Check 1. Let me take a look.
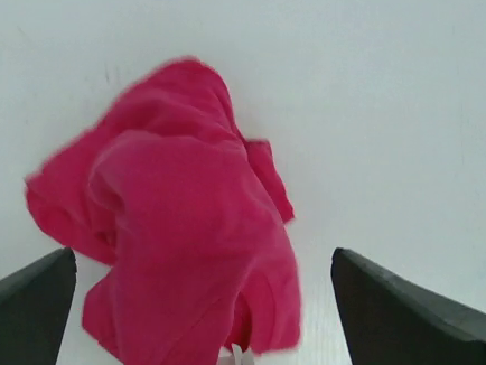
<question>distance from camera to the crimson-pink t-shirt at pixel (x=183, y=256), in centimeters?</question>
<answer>23</answer>
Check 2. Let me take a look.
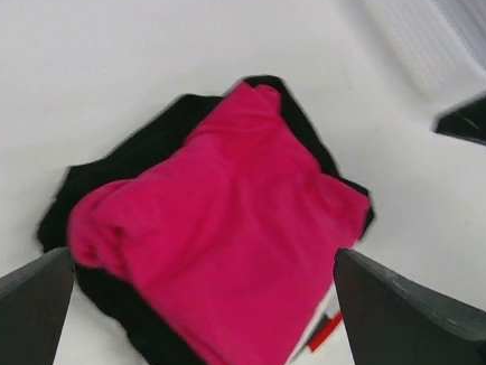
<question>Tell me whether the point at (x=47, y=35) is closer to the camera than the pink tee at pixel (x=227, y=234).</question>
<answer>No</answer>
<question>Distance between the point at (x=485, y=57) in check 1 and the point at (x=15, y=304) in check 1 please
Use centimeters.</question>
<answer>45</answer>
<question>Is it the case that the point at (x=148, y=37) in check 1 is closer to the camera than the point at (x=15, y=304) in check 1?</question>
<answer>No</answer>
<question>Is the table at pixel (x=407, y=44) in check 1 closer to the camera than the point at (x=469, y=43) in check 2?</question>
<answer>Yes</answer>
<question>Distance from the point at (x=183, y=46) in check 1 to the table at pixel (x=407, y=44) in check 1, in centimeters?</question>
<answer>21</answer>
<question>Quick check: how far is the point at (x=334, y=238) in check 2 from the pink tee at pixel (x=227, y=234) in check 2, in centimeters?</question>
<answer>11</answer>
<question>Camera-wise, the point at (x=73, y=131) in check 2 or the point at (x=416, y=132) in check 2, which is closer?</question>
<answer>point at (x=73, y=131) in check 2</answer>
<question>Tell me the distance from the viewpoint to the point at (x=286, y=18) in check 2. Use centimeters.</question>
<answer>64</answer>
